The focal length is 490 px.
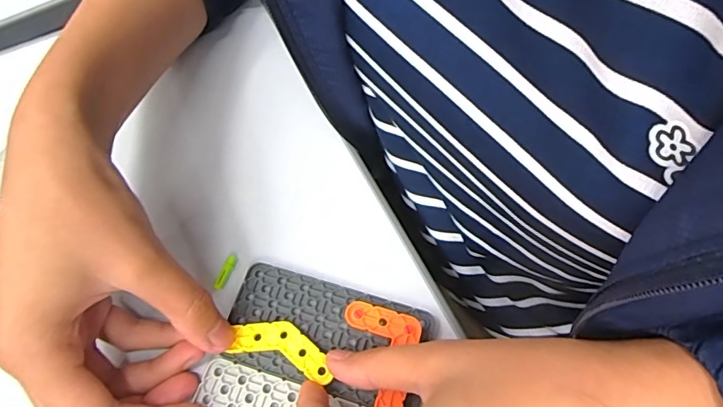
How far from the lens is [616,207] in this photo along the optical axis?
128 millimetres

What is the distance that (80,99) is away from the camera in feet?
0.706

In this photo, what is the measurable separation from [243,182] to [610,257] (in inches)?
8.07

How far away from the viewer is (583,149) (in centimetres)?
12.9

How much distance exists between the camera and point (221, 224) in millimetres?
276

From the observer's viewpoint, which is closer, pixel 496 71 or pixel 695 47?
pixel 695 47

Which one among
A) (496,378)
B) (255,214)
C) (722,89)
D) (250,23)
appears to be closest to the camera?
(722,89)

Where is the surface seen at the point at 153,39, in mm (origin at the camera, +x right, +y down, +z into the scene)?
(-114, -90, 263)

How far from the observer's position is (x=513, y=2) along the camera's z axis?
0.128m

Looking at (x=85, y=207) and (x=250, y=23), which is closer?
(x=85, y=207)

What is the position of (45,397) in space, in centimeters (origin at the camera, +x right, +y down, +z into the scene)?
(-12.0, 7.3, 18.8)

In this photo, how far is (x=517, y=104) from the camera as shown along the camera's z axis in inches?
5.60

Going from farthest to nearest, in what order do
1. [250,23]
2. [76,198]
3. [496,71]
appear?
[250,23] → [76,198] → [496,71]

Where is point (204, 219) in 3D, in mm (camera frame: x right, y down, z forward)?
(-89, 8, 277)

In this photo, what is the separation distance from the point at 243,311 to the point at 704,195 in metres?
0.208

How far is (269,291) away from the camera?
0.255 metres

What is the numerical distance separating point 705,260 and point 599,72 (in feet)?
0.159

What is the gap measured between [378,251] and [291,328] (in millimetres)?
61

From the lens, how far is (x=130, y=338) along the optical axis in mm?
238

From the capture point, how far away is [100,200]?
0.654ft

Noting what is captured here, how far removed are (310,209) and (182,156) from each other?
8.6 cm

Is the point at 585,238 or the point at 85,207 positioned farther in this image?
the point at 85,207
